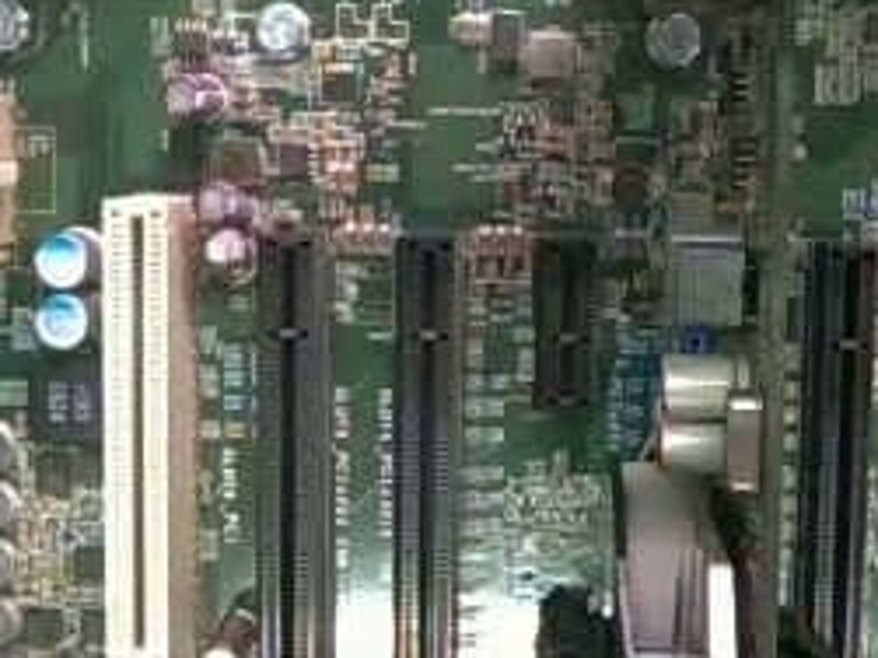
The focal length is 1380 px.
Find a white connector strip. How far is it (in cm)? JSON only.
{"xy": [145, 229], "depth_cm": 19.4}
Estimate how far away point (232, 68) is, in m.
0.206
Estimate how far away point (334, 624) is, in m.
0.211
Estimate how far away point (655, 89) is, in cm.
20.8
